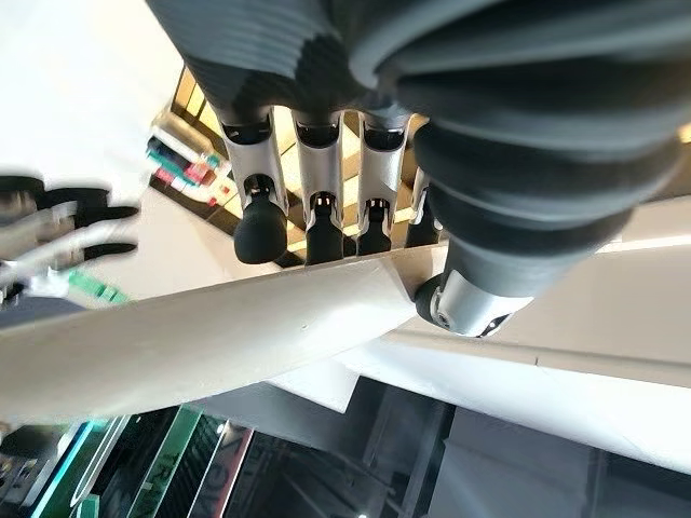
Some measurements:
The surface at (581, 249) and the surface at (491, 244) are 15 millimeters apart.
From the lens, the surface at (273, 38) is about 69 millimeters away.
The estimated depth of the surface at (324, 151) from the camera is 133 millimeters.
